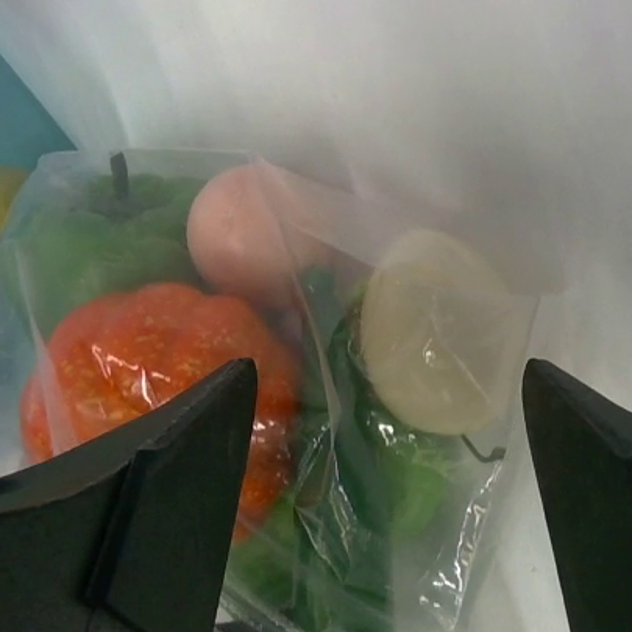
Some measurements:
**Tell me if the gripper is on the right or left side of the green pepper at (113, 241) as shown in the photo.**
right

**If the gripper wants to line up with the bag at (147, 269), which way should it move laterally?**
left

